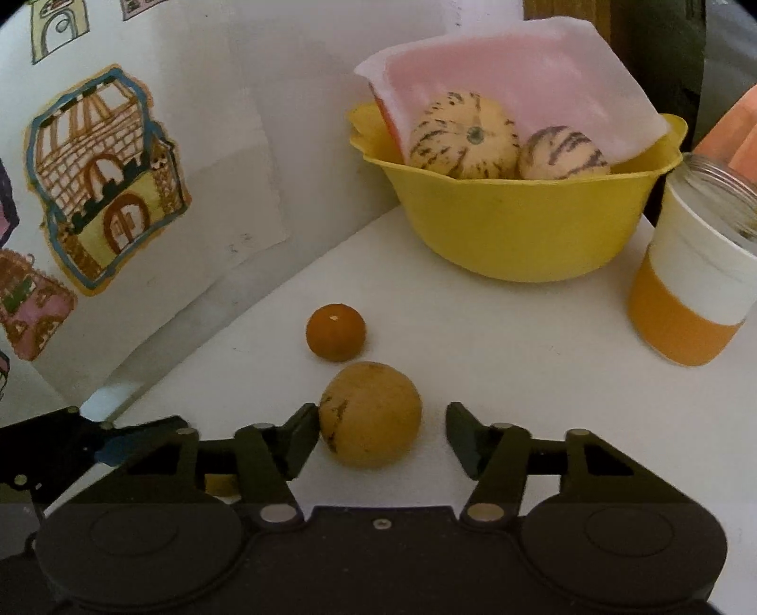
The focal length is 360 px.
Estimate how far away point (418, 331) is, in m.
0.202
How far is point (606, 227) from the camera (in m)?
0.148
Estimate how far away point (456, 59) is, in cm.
15.0
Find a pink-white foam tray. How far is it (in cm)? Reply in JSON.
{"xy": [520, 71], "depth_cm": 15.0}
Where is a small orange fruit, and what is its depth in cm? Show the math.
Position in the image: (336, 331)
Edges: (305, 332), (367, 332)
Size in the image = 367 - 305 = 62 px
Real size: about 3.4 cm
Distance from the camera = focal length * real size / size in the image = 360 * 3.4 / 62 = 19.7 cm
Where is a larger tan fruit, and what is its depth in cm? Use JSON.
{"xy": [372, 414], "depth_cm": 13.6}
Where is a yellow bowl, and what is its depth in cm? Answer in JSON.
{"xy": [515, 227], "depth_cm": 15.2}
